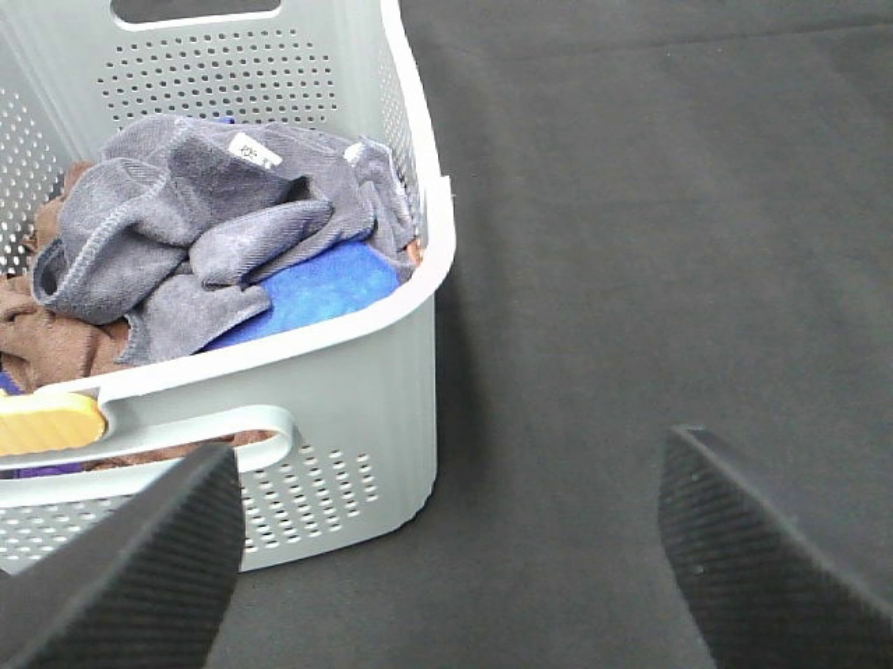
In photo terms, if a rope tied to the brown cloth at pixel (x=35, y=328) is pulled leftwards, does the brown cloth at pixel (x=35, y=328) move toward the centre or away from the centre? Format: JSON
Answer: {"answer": "away from the centre"}
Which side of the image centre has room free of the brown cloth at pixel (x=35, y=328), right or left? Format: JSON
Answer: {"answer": "right"}
